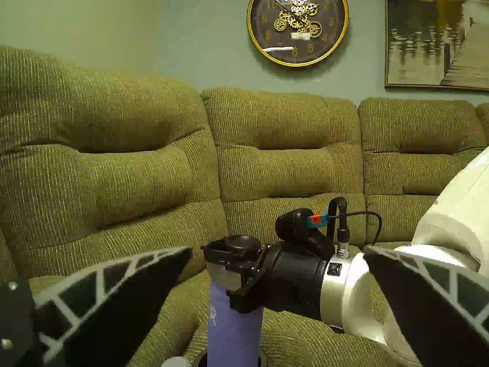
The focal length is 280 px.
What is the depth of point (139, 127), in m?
0.808
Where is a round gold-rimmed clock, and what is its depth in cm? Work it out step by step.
Pixel: (298, 6)
Endpoints: (247, 16), (348, 16)
Apparent size = 348 - 247 = 101 px
Real size: about 59.9 cm
Distance = focal length * real size / apparent size = 280 * 59.9 / 101 = 166.1 cm
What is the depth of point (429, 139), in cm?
124.7
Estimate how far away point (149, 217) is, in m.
0.790
